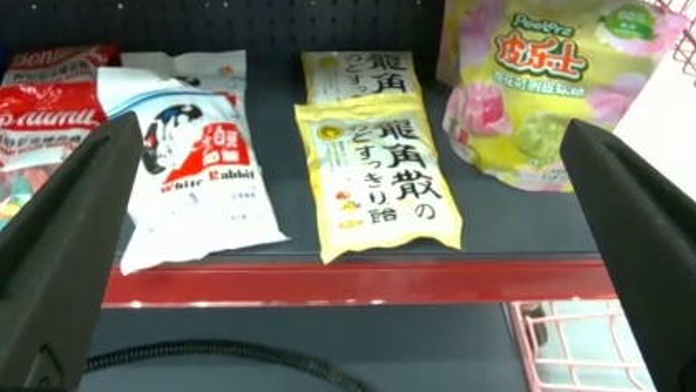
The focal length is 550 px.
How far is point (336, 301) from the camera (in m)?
0.453
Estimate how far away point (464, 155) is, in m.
0.526
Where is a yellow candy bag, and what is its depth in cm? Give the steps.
Pixel: (379, 188)
Endpoints: (312, 189), (436, 167)
Size in the image = sqrt((436 - 312)**2 + (189 - 167)**2) = 126 px
Physical size ~ 11.4 cm
Depth = focal length * physical size / size in the image = 550 * 11.4 / 126 = 49.8 cm
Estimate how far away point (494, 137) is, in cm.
49.0
